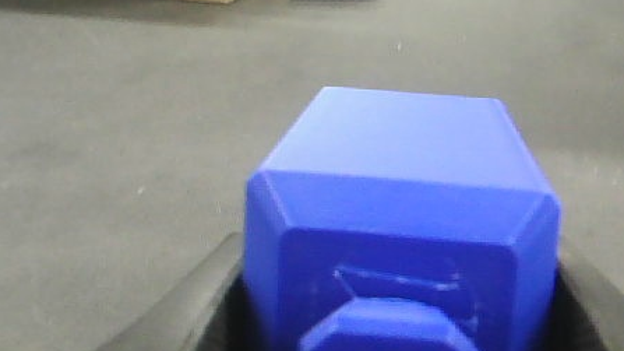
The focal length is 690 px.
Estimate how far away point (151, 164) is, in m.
0.636
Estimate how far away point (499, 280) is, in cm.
9.3
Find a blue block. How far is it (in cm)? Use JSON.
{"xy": [416, 200], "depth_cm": 9.9}
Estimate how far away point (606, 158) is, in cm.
65.1
